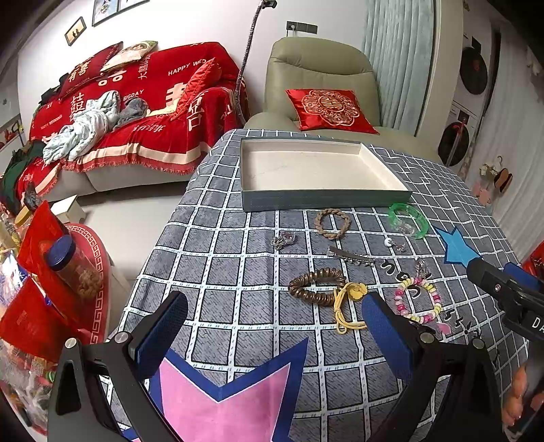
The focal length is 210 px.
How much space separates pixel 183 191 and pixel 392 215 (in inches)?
48.96

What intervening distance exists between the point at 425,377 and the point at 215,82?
4.348 ft

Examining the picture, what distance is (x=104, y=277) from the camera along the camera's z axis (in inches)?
15.65

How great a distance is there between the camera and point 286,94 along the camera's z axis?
1035 mm

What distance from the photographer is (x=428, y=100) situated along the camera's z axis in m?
0.859

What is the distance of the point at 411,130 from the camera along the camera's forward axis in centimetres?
103.9

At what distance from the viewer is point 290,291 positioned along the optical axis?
197 millimetres

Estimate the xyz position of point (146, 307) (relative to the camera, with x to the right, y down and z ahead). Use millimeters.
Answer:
(-132, 77, 178)

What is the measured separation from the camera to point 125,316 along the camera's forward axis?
16.3cm

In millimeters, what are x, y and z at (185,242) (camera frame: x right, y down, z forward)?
(-112, 12, 248)

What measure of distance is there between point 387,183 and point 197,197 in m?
0.357

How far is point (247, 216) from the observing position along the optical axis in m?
0.288

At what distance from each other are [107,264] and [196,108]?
2.374 ft

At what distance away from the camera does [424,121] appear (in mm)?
973

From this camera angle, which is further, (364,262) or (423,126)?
(423,126)

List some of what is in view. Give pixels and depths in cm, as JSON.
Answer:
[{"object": "grey checked tablecloth", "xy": [218, 272], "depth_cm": 22.4}, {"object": "yellow charm", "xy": [356, 291], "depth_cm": 20.4}]

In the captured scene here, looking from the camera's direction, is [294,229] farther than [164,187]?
No

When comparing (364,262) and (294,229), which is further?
(294,229)
